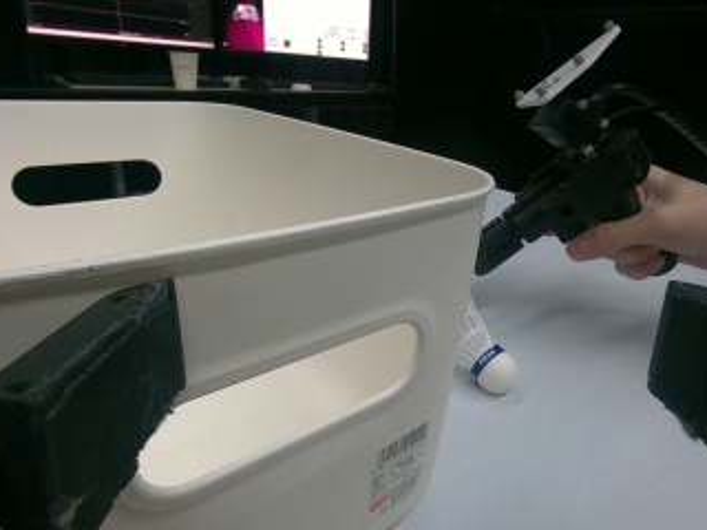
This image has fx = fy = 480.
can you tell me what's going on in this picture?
a white plastic bin sits up close on a pale surface with a shuttlecock beside it, while a hand on the right holds a black device and lit screens glow in the dark background.

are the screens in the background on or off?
they're on, with images showing on them.

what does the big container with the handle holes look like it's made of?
it looks like it's made of smooth plastic.

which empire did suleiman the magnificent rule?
he ruled the ottoman empire.

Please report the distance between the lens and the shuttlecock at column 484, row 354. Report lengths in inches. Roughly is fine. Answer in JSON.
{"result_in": 11}

